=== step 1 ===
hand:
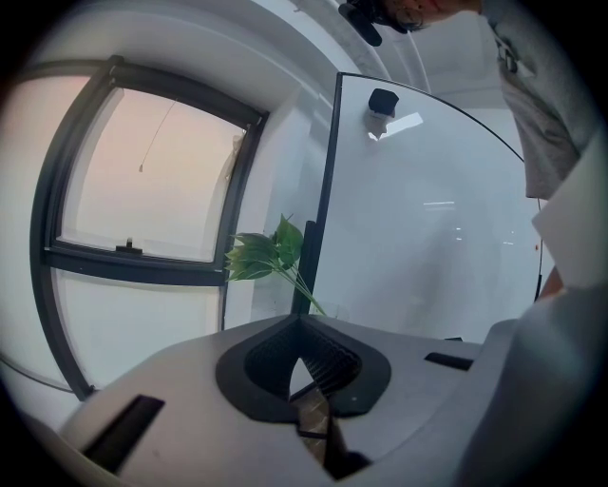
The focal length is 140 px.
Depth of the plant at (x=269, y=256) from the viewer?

28.1 centimeters.

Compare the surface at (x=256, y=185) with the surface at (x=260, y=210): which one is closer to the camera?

The surface at (x=260, y=210).

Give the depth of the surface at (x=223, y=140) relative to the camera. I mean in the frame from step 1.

56.9 centimeters.

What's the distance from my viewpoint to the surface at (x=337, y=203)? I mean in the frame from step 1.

30.3 centimeters.

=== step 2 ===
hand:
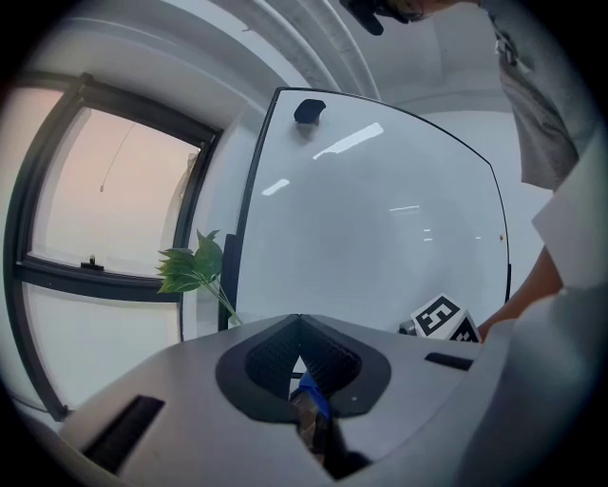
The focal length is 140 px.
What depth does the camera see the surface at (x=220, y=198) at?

43.0 centimeters.

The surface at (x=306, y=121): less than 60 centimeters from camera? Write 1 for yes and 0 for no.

1

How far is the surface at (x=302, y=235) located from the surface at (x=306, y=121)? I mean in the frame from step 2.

29.9 centimeters.

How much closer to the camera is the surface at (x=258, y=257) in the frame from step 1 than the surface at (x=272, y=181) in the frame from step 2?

4.5 centimeters.

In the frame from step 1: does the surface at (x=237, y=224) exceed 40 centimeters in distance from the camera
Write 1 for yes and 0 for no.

1

